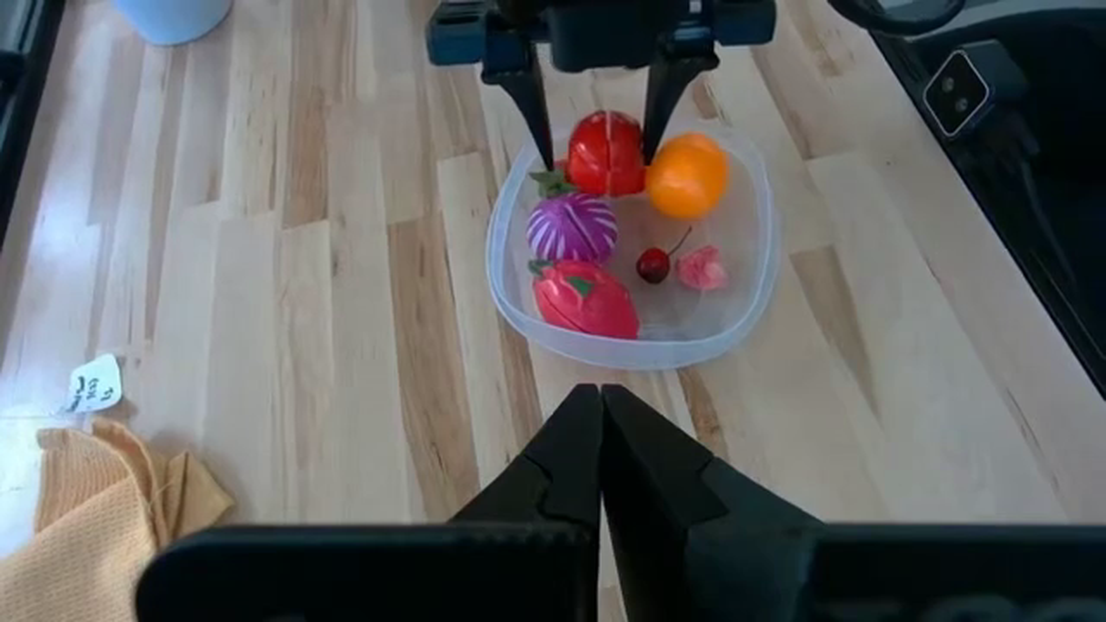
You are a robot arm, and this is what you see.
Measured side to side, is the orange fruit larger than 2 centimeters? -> yes
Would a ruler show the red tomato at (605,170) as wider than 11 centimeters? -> no
